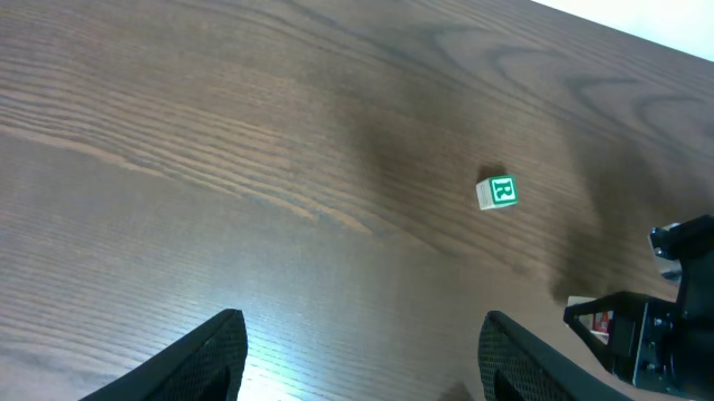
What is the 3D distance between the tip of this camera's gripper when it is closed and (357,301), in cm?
28.6

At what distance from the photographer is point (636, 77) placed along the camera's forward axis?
47.0 cm

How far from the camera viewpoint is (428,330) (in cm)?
37.6

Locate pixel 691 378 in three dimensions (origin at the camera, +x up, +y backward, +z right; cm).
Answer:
(-11.9, -24.1, 22.2)

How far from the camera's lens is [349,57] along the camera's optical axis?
1.384 ft

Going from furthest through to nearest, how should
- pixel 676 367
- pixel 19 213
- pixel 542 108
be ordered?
pixel 542 108 > pixel 19 213 > pixel 676 367

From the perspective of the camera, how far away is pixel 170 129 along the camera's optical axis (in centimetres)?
37.9

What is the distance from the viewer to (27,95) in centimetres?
36.8

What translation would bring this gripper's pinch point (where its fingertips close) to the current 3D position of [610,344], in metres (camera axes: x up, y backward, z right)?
(-0.077, -0.180, 0.194)

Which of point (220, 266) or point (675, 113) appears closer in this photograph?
point (220, 266)

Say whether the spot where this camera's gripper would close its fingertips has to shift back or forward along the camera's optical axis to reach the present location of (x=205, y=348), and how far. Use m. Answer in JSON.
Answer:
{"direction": "back", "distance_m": 0.022}

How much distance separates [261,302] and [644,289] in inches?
16.99

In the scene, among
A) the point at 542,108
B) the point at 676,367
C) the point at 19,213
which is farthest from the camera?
the point at 542,108

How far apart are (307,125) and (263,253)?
0.479 feet

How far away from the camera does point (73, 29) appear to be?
1.266 ft

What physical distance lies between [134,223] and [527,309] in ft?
1.38

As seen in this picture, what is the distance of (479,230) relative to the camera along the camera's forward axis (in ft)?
1.32

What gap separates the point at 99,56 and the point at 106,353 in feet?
1.00

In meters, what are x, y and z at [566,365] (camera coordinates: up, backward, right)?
(-0.030, -0.065, 0.037)

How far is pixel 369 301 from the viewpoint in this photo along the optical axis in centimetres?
37.4

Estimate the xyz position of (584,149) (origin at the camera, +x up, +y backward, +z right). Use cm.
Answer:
(6.3, -44.0, 27.5)

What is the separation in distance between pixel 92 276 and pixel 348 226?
25.3 centimetres

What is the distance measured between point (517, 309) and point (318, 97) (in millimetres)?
320

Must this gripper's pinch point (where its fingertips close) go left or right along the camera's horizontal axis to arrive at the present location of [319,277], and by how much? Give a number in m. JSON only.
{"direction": "left", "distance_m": 0.040}

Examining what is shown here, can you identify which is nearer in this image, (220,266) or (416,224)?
(220,266)

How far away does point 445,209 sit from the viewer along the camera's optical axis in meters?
0.40

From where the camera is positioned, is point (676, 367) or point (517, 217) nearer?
point (676, 367)
